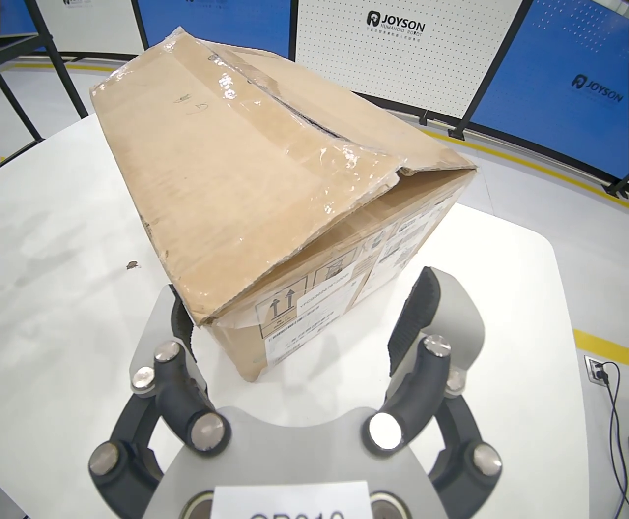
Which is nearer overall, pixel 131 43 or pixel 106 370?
pixel 106 370

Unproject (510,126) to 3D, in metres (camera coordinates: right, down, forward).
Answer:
(1.656, -1.123, 1.770)

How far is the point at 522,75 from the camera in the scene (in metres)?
1.50

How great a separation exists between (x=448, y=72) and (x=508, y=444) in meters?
2.32

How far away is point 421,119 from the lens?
76.94 inches

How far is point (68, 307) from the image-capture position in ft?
0.87

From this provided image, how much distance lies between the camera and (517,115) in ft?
5.57

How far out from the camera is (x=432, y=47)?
1555 mm

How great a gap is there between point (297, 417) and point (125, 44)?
3361mm

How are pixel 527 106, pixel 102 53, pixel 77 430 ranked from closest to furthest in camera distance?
pixel 77 430 < pixel 527 106 < pixel 102 53

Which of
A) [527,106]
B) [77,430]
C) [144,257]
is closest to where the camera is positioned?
[77,430]

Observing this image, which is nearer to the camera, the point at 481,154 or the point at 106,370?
the point at 106,370

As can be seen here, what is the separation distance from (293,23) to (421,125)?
128.6 centimetres

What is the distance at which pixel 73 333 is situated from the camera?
0.25 m

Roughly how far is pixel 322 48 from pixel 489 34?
118.0 centimetres

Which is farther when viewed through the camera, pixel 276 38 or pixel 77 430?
pixel 276 38

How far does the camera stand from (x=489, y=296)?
322 millimetres

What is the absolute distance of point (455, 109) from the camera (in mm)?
1822

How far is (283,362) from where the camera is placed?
0.26 meters

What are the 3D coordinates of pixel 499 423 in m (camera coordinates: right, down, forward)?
(0.202, 0.166, 0.236)

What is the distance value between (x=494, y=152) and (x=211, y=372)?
2448 millimetres

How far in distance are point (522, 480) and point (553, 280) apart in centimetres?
28.8

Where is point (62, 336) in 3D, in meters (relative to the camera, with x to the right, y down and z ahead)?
(-0.266, 0.078, 0.248)
